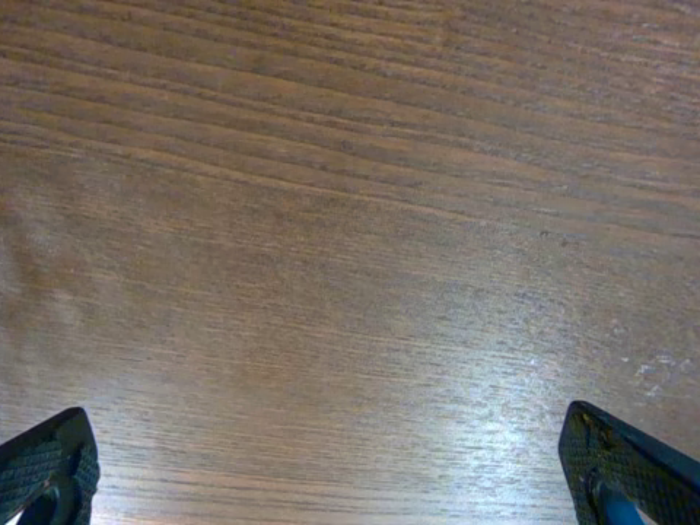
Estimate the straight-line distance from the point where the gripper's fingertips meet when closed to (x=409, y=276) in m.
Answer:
0.090

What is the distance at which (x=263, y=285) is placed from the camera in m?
0.176

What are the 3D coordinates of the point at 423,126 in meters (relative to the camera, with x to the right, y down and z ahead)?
(0.024, -0.044, 0.154)

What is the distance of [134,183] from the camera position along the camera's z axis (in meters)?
0.159

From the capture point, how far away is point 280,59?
14.5 cm

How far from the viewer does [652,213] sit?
0.168m

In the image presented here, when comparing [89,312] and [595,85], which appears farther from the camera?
[89,312]

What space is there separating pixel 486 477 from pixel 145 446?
15.6 cm

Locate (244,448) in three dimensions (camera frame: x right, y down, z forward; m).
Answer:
(-0.047, 0.083, 0.209)

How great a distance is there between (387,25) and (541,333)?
0.413ft

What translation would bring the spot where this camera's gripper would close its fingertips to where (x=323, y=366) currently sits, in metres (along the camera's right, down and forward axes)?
(-0.006, 0.008, 0.096)

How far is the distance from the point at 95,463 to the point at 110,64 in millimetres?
116

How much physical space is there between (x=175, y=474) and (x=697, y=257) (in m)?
0.233

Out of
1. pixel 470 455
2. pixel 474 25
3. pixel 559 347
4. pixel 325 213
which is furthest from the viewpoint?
pixel 470 455

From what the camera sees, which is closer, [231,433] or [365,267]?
[365,267]

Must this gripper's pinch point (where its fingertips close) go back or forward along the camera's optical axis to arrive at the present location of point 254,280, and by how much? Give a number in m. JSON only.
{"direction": "forward", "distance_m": 0.080}

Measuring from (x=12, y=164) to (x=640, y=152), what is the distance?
21.1 cm

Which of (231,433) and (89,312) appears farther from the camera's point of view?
(231,433)

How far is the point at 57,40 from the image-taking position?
0.140 m

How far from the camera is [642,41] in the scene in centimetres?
14.6

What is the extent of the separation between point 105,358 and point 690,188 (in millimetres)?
226

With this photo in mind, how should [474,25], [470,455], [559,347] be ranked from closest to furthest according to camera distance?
1. [474,25]
2. [559,347]
3. [470,455]

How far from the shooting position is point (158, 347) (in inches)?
7.33

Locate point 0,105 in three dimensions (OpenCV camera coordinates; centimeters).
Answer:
(-11.3, -5.1, 14.8)

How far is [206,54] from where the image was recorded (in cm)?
14.3

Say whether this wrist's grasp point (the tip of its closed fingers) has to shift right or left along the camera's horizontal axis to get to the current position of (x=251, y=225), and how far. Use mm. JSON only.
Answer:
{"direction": "left", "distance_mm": 30}

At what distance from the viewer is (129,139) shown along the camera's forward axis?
0.503 feet
